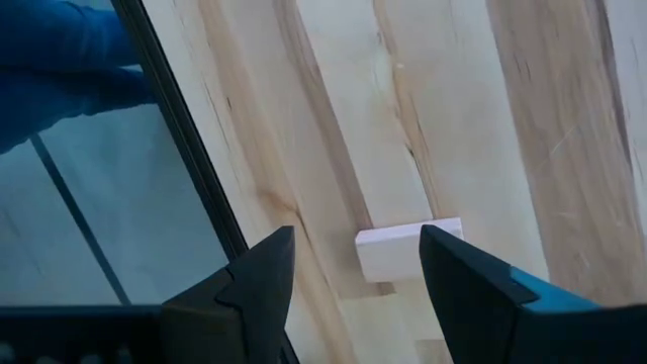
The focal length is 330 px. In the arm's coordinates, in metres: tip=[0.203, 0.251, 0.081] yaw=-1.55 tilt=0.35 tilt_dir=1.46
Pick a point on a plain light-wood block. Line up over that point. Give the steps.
Plain light-wood block: pixel (387, 246)
Spot straight below the gripper: (402, 168)
Offset right in the picture: about -0.003 m
Offset up in the picture: about -0.043 m
Picture right, in the arm's axes = (cos(yaw), sin(yaw)) = (cos(-1.55), sin(-1.55)) = (0.021, -1.000)
Picture up, in the arm's axes = (-sin(yaw), cos(yaw)) = (1.000, 0.021)
Move = offset right * picture right + offset up * picture up = -0.003 * (0.021, -1.000) + (-0.043) * (1.000, 0.021) = (-0.043, 0.002) m
Goal = tip + move = (0.203, 0.251) + (-0.043, 0.002) = (0.160, 0.253) m
Length of the move = sqrt((-0.043)^2 + 0.002^2) = 0.043 m
Lined up already (within 0.02 m)? 0.043 >= 0.02, so no
